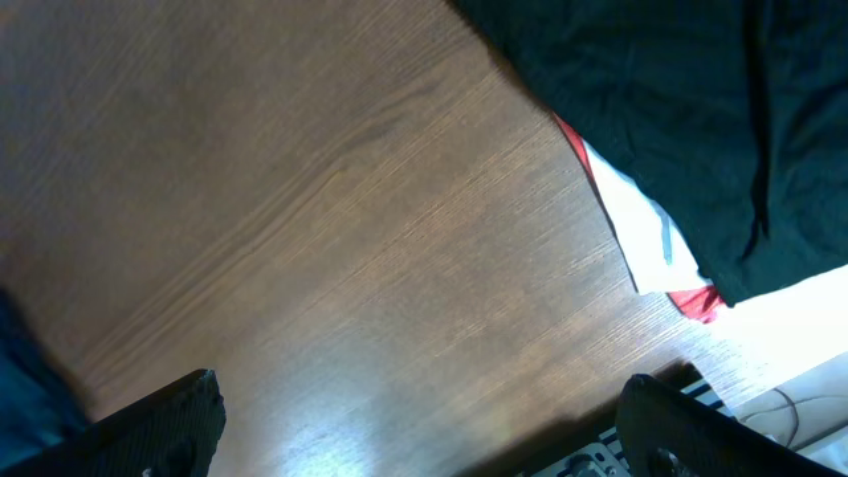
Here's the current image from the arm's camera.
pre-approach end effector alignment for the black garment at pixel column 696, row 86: right by 18.6 centimeters / up by 4.4 centimeters
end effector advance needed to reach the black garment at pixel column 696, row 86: 23.5 centimeters
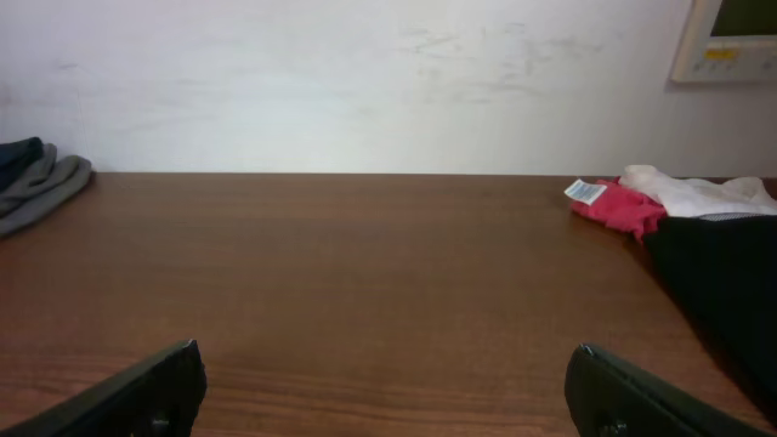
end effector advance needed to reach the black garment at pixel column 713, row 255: 26.1 centimeters
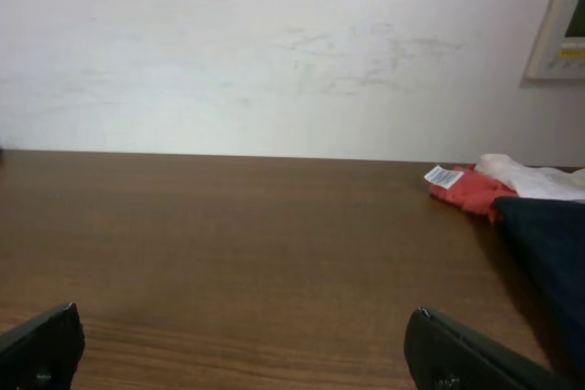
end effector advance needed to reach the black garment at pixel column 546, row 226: 25.2 centimeters
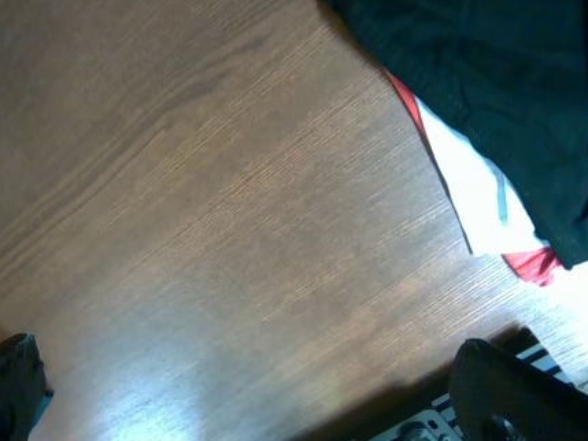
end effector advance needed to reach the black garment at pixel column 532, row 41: 23.5 centimeters
